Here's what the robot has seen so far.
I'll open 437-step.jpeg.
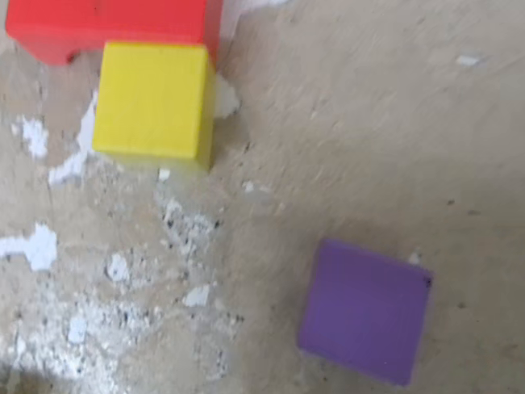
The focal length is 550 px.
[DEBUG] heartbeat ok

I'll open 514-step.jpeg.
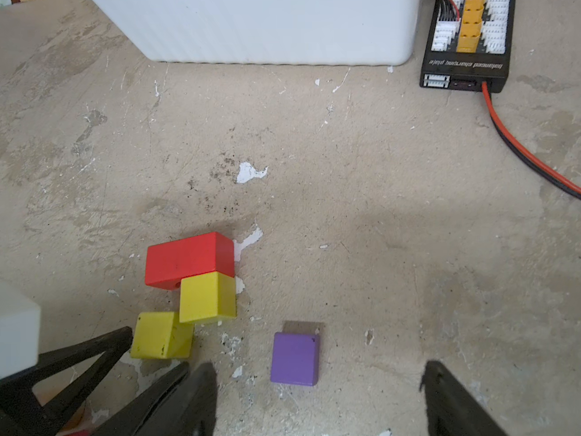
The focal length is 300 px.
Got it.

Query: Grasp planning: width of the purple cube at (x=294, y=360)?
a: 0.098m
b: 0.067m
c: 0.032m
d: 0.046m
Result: c
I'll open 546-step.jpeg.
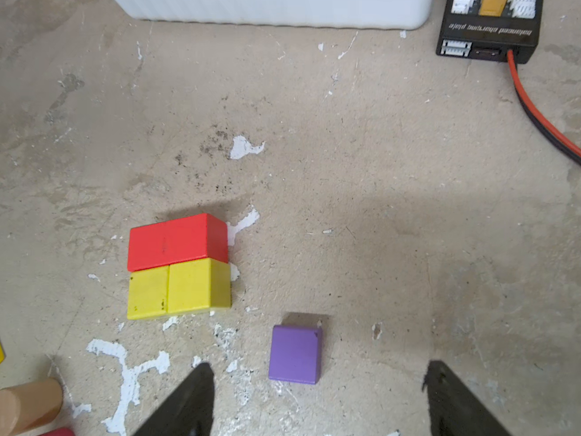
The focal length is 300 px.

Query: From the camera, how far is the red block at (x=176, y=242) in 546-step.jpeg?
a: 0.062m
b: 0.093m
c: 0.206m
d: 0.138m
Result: c
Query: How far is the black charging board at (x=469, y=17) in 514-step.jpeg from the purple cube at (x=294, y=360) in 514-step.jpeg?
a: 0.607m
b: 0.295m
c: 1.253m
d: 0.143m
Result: b
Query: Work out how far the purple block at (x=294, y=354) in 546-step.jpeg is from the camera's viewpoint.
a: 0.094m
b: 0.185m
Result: b
